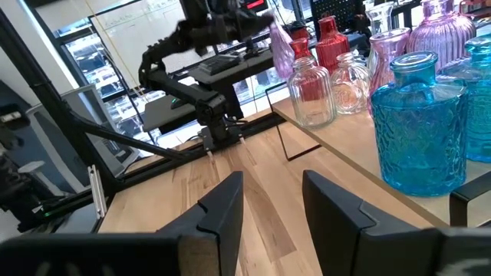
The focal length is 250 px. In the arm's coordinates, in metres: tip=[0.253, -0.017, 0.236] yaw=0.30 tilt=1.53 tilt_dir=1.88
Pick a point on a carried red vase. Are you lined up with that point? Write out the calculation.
Carried red vase: pixel (333, 45)
Where the gripper would land if lowered straight down: below the picture
Offset right in the picture ≈ 0.142 m
Offset up in the picture ≈ 0.379 m
Picture right, in the arm's axes = (cos(yaw), sin(yaw)) = (cos(0.30), sin(0.30)) = (0.955, 0.296)
Picture up, in the arm's axes = (-sin(yaw), cos(yaw)) = (-0.296, 0.955)
Move = offset right * picture right + offset up * picture up = 0.142 * (0.955, 0.296) + 0.379 * (-0.296, 0.955) = (0.023, 0.404) m
Goal = tip + move = (0.253, -0.017) + (0.023, 0.404) = (0.276, 0.387) m
Distance to move = sqrt(0.023^2 + 0.404^2) = 0.405 m
Lined up (within 0.02 m)? 0.405 >= 0.02, so no
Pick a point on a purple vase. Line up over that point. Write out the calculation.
Purple vase: pixel (446, 29)
Where the gripper would land if lowered straight down: below the picture
Offset right in the picture ≈ 0.202 m
Offset up in the picture ≈ 0.186 m
Picture right, in the arm's axes = (cos(yaw), sin(yaw)) = (cos(0.30), sin(0.30)) = (0.955, 0.296)
Picture up, in the arm's axes = (-sin(yaw), cos(yaw)) = (-0.296, 0.955)
Move = offset right * picture right + offset up * picture up = 0.202 * (0.955, 0.296) + 0.186 * (-0.296, 0.955) = (0.138, 0.237) m
Goal = tip + move = (0.253, -0.017) + (0.138, 0.237) = (0.391, 0.220) m
Distance to move = sqrt(0.138^2 + 0.237^2) = 0.274 m
Lined up before moving (within 0.02 m)? 0.274 >= 0.02, so no
